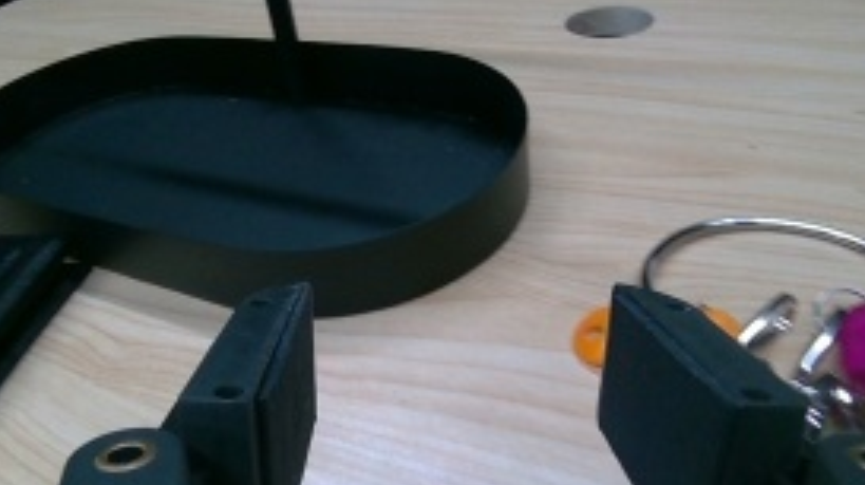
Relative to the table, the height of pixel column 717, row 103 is 0.000 m.
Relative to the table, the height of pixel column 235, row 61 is 0.020 m.
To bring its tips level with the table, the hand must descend 0.075 m.
